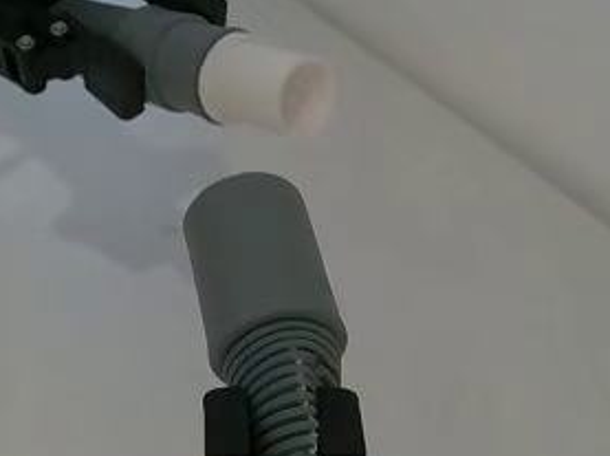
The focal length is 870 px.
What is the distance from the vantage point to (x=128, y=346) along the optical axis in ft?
1.31

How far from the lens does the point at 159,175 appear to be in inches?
20.39

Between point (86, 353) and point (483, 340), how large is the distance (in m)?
0.20

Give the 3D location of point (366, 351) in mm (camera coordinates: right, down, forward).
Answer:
(30, 61, 422)

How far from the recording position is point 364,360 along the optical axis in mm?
417

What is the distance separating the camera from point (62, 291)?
42.8cm

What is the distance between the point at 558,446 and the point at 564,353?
6.7 cm

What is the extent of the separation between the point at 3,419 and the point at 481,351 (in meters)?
0.23

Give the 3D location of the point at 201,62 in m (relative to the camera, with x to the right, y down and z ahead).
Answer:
(-0.027, -0.042, 0.228)

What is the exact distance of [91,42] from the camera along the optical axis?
0.799 ft

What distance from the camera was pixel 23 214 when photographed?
0.48m

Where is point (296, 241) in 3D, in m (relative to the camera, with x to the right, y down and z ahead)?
(-0.002, 0.003, 0.185)

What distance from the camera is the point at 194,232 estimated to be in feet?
0.63

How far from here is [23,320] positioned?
0.41 m

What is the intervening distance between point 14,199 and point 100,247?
0.07 metres

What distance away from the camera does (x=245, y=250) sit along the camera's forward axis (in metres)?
0.18
